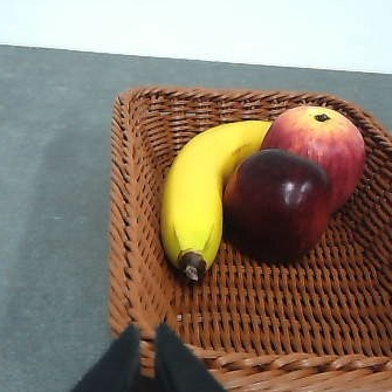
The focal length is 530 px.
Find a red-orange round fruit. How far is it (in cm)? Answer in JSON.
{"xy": [317, 138], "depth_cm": 33.8}
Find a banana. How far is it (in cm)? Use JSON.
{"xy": [200, 194], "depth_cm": 31.7}
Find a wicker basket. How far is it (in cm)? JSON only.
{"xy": [326, 364], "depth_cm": 19.5}
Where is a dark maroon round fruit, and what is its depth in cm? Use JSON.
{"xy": [278, 201], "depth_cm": 30.1}
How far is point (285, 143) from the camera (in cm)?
34.4
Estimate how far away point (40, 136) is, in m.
0.485
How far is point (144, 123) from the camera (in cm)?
41.6
